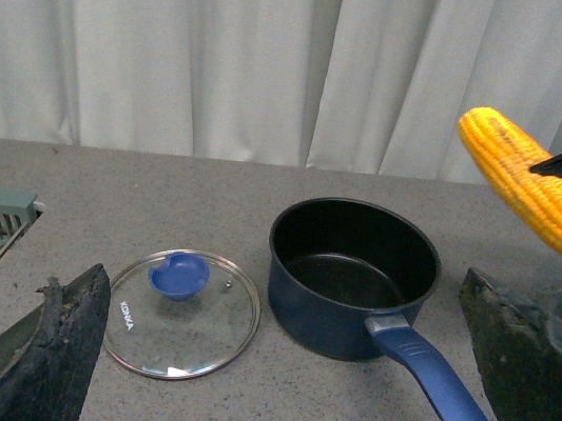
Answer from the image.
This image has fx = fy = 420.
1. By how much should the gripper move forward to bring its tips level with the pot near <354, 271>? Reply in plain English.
Only counting the approach direction, the pot near <354, 271> is forward of the fingertip plane by 32.1 cm.
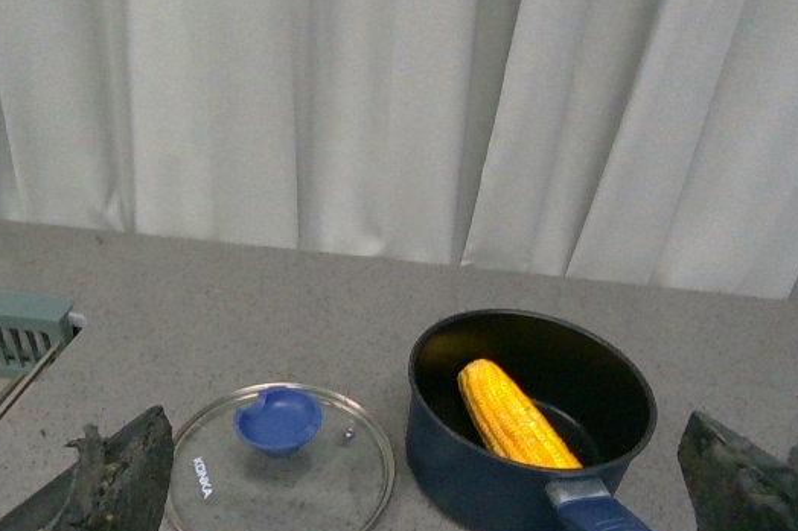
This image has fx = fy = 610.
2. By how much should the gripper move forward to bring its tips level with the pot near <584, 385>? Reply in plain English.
Only counting the approach direction, the pot near <584, 385> is forward of the fingertip plane by 31.2 cm.
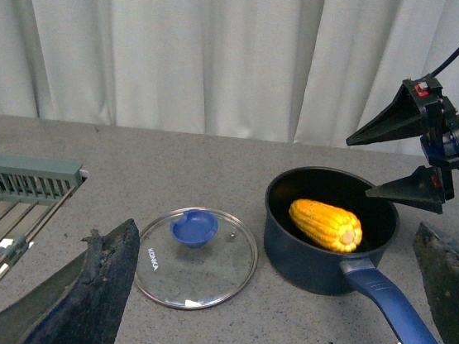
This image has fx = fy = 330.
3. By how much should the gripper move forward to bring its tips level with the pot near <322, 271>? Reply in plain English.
Only counting the approach direction, the pot near <322, 271> is forward of the fingertip plane by 19.1 cm.
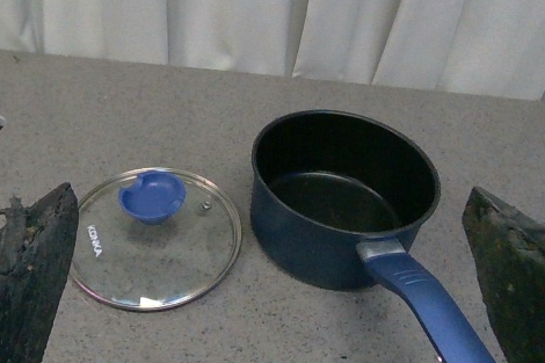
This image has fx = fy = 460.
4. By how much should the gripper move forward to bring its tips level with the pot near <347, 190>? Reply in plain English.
Only counting the approach direction, the pot near <347, 190> is forward of the fingertip plane by 32.0 cm.
